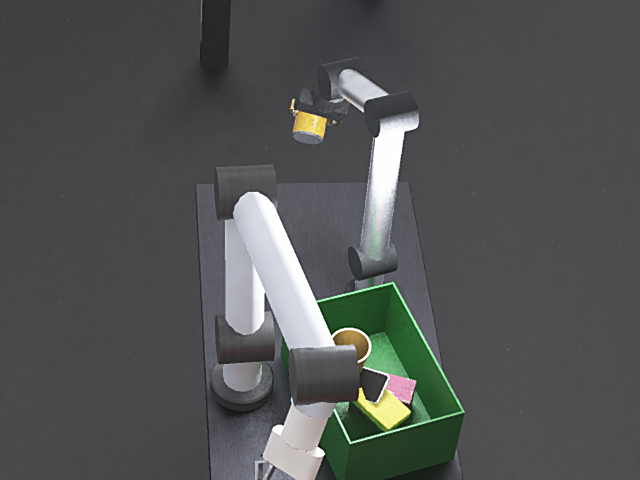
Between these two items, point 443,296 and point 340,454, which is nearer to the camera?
point 340,454

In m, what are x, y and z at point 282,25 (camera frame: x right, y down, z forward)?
(-0.130, -0.742, 5.393)

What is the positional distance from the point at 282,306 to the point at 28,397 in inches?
58.40

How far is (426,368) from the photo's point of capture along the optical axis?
11.131ft

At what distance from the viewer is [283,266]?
3.01m

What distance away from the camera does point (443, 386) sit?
3.32m

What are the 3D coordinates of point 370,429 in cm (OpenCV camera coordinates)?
(11.0, 41.4, 340.6)

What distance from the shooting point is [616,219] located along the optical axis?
15.963 feet

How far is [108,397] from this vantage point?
424.6 cm

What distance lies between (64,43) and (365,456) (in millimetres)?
2489

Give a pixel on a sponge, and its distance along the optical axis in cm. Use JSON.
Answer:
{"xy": [383, 411], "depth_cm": 331.5}

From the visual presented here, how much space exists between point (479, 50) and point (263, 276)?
2556 mm

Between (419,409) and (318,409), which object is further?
(419,409)

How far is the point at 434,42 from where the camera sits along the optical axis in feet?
17.69

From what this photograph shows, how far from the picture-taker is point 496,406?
4326 millimetres

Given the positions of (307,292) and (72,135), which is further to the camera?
(72,135)

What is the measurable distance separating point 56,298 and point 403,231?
3.849 feet

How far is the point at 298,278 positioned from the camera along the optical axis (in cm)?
299.8
